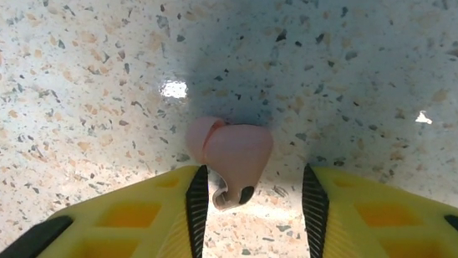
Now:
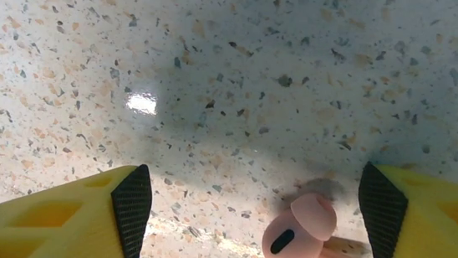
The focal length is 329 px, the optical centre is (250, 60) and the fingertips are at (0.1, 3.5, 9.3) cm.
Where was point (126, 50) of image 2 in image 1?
out of view
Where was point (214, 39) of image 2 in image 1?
out of view
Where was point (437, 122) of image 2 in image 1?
out of view
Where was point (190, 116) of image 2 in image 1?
[259, 55]
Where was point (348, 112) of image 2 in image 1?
[457, 11]
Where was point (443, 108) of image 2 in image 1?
out of view
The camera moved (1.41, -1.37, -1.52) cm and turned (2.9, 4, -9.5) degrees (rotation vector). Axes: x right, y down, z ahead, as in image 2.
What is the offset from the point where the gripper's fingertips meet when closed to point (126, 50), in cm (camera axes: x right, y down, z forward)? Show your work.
Same point in image 1: out of view, so can't triangulate
Depth ≈ 9.5 cm
Right of the camera = (x - centre x) * depth / focal length = (126 - 250) * 9.5 / 329 = -3.6 cm
Down from the camera = (y - centre y) * depth / focal length = (50 - 60) * 9.5 / 329 = -0.3 cm
From the fingertips = (right, down, depth) - fingertips = (-3.6, -0.3, 9.5) - (0.1, 3.5, 9.3) = (-3.7, -3.8, 0.2) cm
If I closed now, would that point be between the fingertips? no
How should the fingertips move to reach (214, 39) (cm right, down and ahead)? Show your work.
Same point in image 1: out of view, so can't triangulate
Depth ≈ 8.9 cm
Right of the camera = (x - centre x) * depth / focal length = (214 - 250) * 8.9 / 329 = -1.0 cm
Down from the camera = (y - centre y) * depth / focal length = (39 - 60) * 8.9 / 329 = -0.6 cm
From the fingertips = (right, down, depth) - fingertips = (-1.0, -0.6, 8.9) - (0.1, 3.5, 9.3) = (-1.1, -4.1, -0.4) cm
If I closed now, would that point be between the fingertips? no
